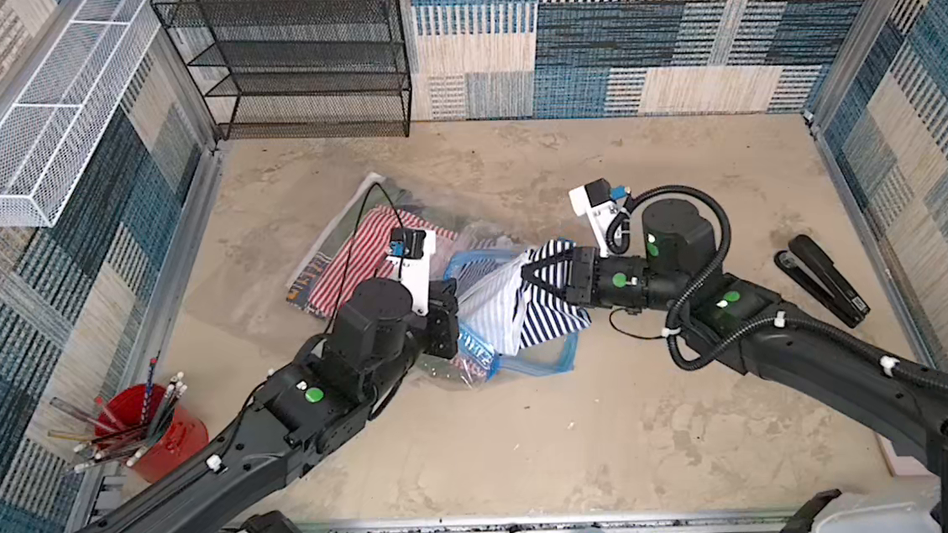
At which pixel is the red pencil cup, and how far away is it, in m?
(147, 426), 0.803 m
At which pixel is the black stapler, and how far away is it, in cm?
(802, 260), 98.9 cm
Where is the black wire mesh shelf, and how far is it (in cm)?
(267, 34), 110.2 cm
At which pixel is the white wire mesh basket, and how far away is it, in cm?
(27, 170), 71.7 cm
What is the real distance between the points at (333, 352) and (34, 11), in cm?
60.7
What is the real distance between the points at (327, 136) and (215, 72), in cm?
22.8
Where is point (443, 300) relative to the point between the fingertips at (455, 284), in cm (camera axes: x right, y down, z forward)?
-0.7, 0.2, -9.9
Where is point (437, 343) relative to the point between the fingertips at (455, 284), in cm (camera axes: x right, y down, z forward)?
-1.5, 5.1, -8.9
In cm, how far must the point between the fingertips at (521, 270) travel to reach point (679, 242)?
21.6
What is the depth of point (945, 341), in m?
0.94
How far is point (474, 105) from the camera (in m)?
1.24
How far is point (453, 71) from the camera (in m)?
1.18
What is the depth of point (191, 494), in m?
0.47
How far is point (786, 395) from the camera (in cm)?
89.5
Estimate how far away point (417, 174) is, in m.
1.15
